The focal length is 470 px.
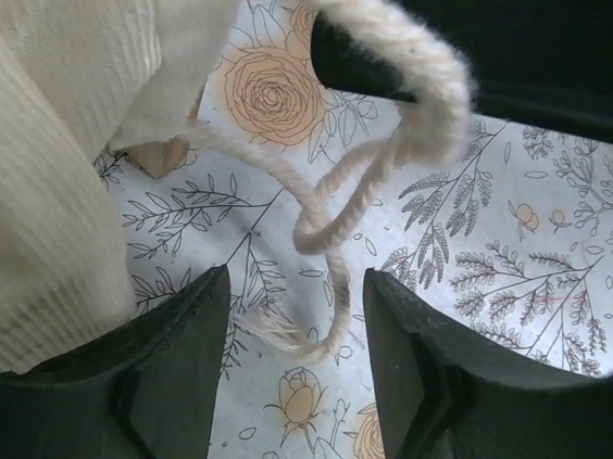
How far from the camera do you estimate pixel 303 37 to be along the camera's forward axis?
19.6 centimetres

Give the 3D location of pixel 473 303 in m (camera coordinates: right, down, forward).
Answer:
(0.071, 0.032, 0.200)

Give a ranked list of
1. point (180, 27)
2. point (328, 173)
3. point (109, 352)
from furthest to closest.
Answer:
1. point (328, 173)
2. point (109, 352)
3. point (180, 27)

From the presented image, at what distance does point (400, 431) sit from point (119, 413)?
0.057 metres

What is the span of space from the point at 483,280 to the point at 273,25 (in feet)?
0.462

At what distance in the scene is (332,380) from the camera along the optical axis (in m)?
0.175

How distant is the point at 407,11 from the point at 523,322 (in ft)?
0.574

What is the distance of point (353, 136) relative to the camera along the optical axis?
0.643ft

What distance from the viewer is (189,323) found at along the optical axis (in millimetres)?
97

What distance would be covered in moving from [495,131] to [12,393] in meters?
0.222

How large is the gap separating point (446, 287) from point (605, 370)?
0.305ft

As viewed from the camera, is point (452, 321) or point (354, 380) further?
point (354, 380)

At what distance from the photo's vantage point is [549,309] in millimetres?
213

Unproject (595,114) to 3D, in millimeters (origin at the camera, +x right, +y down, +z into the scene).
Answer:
(40, -16, 64)

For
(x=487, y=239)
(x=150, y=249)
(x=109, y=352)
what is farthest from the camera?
(x=487, y=239)

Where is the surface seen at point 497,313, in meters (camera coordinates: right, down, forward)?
(0.083, 0.036, 0.203)

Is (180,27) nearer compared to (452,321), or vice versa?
(180,27)

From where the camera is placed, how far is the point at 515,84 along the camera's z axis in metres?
0.069

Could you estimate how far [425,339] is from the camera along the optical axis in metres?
0.088

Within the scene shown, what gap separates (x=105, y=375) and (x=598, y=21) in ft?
0.273

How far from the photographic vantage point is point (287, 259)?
177 mm

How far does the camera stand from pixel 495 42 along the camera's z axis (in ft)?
0.224

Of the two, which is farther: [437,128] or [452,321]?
[452,321]
